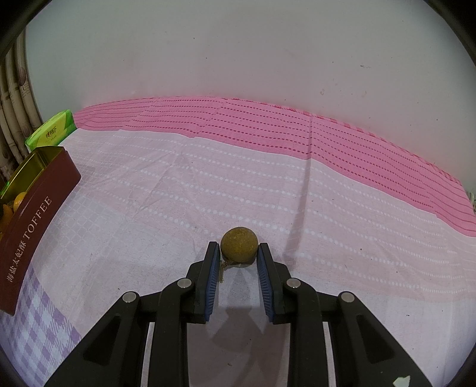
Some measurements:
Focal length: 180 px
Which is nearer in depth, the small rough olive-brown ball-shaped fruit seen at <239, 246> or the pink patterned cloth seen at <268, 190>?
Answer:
the small rough olive-brown ball-shaped fruit
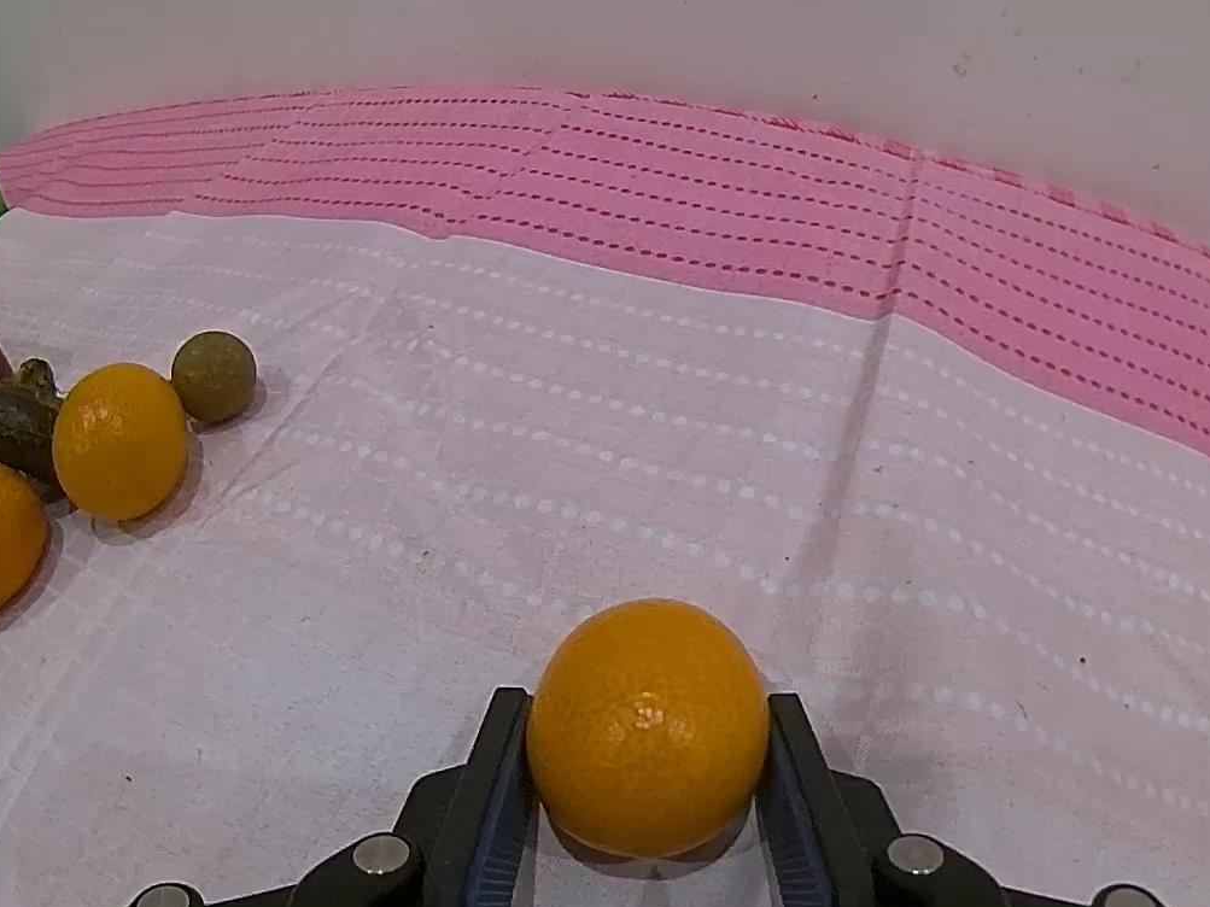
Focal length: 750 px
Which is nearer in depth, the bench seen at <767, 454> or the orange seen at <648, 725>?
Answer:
the orange
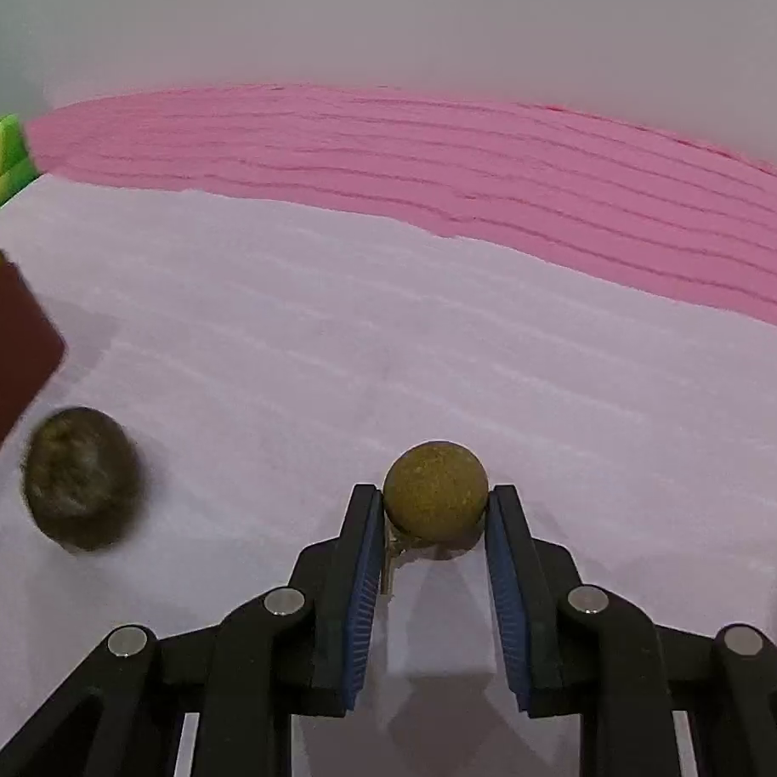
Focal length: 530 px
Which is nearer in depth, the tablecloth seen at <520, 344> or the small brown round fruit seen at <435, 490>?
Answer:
the small brown round fruit
